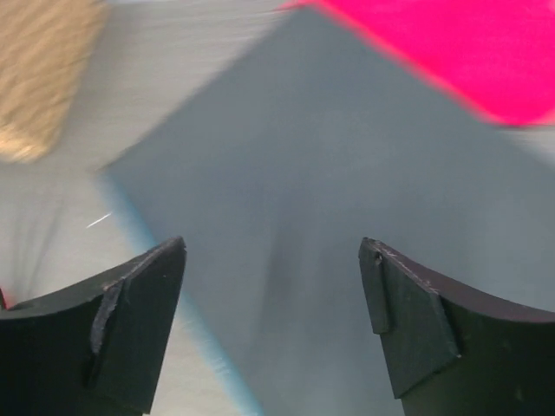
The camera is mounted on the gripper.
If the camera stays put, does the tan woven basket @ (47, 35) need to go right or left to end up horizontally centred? right
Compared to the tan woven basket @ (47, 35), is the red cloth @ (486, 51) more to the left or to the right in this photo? right
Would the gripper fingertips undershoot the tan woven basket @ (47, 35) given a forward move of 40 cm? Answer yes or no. no
